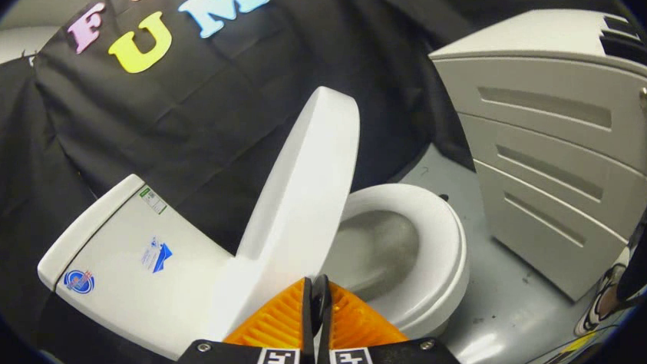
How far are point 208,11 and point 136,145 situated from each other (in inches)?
29.60

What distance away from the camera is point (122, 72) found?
30.11 inches

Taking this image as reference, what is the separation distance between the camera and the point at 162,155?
2.940 ft

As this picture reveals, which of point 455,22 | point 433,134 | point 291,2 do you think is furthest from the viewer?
point 433,134

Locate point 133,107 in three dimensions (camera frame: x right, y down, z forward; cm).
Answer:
(-82.6, -36.5, 81.7)

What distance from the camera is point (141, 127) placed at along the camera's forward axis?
2.776 feet

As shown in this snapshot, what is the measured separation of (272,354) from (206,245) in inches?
16.95

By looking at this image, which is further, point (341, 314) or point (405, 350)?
point (341, 314)

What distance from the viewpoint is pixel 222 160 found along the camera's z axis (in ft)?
3.151

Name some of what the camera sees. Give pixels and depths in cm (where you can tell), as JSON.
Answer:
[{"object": "bowl", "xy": [370, 248]}, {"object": "grey cabinet", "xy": [552, 143]}, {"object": "toilet lid", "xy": [301, 190]}, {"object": "cistern", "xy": [128, 259], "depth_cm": 27.2}, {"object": "black cloth wall", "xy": [189, 115], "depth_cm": 88.6}, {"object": "toilet seat", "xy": [436, 253]}]

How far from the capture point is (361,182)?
112.1 centimetres

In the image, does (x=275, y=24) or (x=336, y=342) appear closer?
(x=336, y=342)

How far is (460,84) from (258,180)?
0.872 meters

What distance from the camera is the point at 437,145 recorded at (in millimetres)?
1064

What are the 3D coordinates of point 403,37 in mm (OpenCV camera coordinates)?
(341, -699, 860)

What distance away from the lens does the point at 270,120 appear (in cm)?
95.3

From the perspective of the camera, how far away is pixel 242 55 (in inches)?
33.80

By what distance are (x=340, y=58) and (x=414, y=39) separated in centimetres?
33.1
